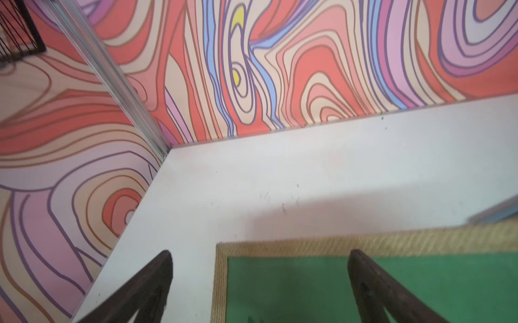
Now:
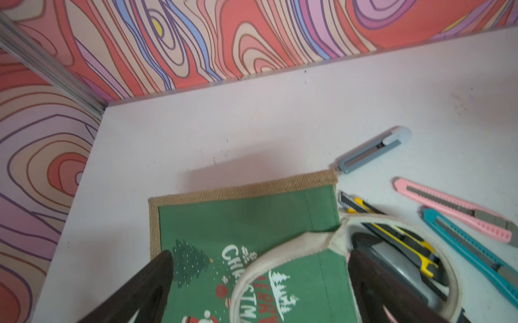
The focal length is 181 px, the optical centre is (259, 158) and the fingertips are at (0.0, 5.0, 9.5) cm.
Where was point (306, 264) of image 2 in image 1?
out of view
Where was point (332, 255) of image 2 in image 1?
out of view
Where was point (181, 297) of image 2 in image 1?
out of view
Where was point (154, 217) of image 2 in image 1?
[221, 273]
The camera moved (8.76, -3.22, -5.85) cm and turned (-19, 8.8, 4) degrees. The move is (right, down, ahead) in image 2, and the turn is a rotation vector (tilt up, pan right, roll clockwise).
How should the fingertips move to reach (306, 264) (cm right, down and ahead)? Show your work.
In image 1: out of view, so can't triangulate
Depth ≈ 19.1 cm
Right of the camera ≈ 4.9 cm
Down from the camera ≈ 10.5 cm
Offset = (right, down, depth) - fingertips = (4.9, 10.5, 19.1) - (0.0, 5.0, 9.5) = (4.9, 5.5, 9.6) cm
Is that point where the fingertips would close? no
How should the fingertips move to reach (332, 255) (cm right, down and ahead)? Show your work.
In image 1: out of view, so can't triangulate
Depth ≈ 18.7 cm
Right of the camera ≈ 7.5 cm
Down from the camera ≈ 9.4 cm
Offset = (right, down, depth) - fingertips = (7.5, 9.4, 18.7) - (0.0, 5.0, 9.5) = (7.5, 4.4, 9.2) cm
Is that point where the fingertips would close? no
